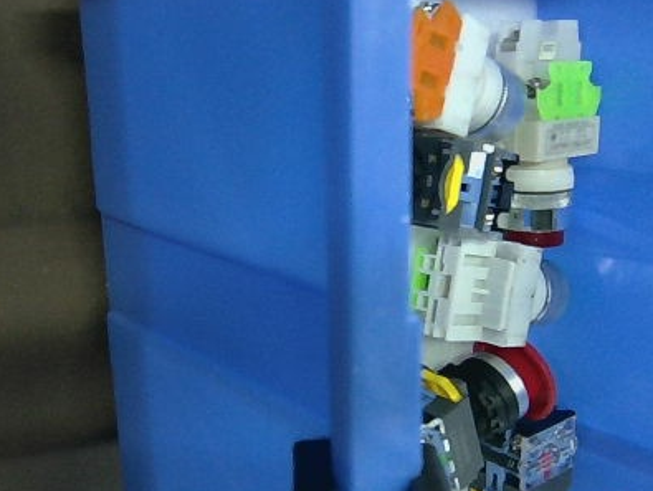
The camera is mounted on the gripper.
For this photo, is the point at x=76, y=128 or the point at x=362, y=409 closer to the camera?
point at x=362, y=409
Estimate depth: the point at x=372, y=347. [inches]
4.9
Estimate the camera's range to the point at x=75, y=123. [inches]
10.9
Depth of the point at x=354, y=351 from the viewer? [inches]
4.8
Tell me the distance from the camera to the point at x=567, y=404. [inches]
13.4
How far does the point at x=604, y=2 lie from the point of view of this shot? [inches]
11.9
